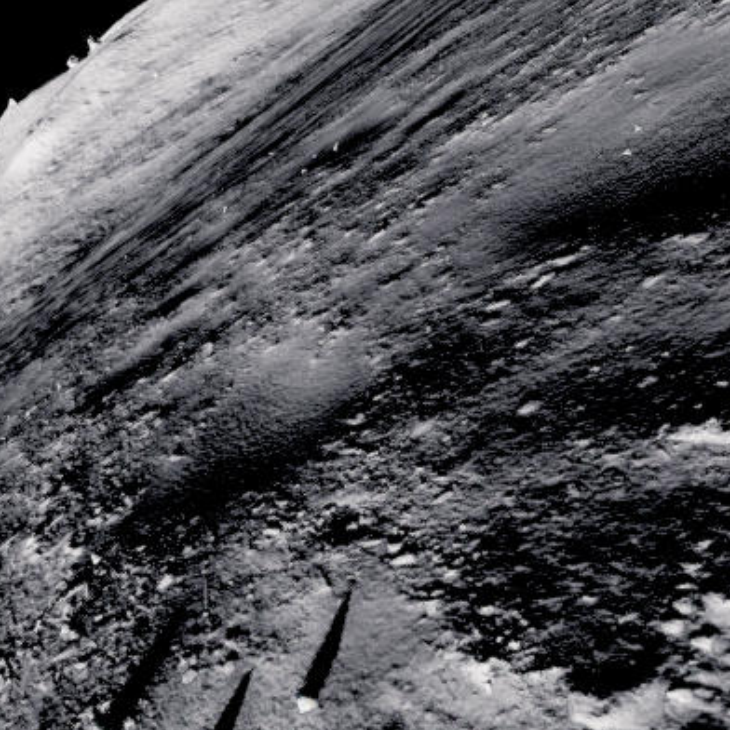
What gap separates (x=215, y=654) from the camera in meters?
1.30

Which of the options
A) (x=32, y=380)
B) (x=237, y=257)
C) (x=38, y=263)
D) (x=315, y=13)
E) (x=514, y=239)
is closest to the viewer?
(x=514, y=239)

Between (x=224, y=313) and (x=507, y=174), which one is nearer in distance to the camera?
(x=507, y=174)

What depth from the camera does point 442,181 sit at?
9.54 ft

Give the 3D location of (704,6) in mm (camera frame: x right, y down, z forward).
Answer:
(1368, -1428, 2541)

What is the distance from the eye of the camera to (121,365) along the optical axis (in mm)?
4059

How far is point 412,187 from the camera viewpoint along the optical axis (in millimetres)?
3131

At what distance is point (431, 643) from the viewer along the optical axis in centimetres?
100

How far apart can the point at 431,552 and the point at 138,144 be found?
53313mm

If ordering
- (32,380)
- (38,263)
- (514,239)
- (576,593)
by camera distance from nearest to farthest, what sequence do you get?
(576,593) < (514,239) < (32,380) < (38,263)

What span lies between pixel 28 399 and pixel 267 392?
4.01 meters

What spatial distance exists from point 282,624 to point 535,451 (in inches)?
25.9

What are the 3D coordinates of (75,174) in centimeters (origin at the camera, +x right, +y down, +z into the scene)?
(-2604, -1685, 5514)

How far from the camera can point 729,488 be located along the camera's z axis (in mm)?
911

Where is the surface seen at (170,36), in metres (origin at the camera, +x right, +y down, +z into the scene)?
(-20.57, -34.30, 66.12)

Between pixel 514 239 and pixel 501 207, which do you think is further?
pixel 501 207

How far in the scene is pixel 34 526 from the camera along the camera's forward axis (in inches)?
106

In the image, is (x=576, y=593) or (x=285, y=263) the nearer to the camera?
(x=576, y=593)

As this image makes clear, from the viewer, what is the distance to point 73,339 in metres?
6.36

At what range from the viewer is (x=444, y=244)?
2313 mm

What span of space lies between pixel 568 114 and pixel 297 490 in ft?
6.41

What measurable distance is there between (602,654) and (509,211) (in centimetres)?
168

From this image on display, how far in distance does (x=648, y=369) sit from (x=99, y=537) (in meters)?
1.94
